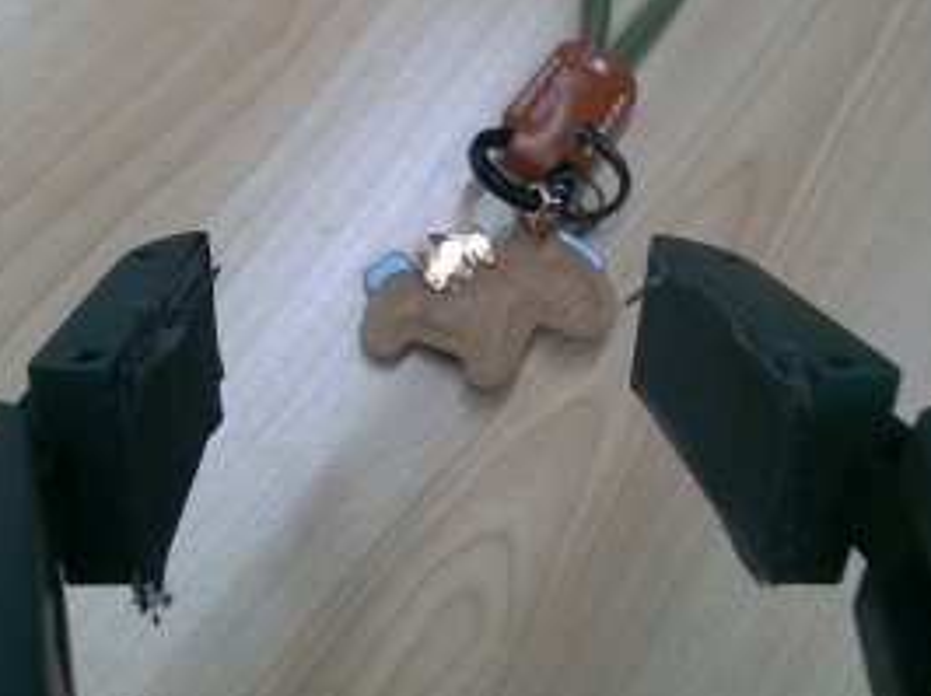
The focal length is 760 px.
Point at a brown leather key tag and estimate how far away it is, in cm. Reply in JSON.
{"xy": [519, 281], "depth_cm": 17.8}
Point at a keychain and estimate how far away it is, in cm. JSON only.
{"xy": [460, 299], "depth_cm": 17.8}
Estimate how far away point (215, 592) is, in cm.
15.9
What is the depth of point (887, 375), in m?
0.073
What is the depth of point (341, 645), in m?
0.155
